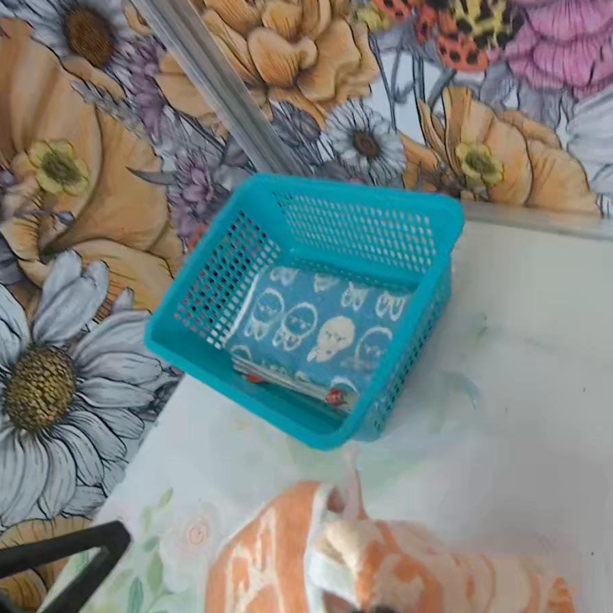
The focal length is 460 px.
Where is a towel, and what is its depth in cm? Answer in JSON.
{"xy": [309, 337], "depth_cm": 54.9}
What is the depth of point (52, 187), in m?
0.533
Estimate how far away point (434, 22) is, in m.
0.425
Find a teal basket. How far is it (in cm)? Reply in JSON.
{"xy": [367, 234], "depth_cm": 55.7}
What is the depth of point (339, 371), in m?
0.482
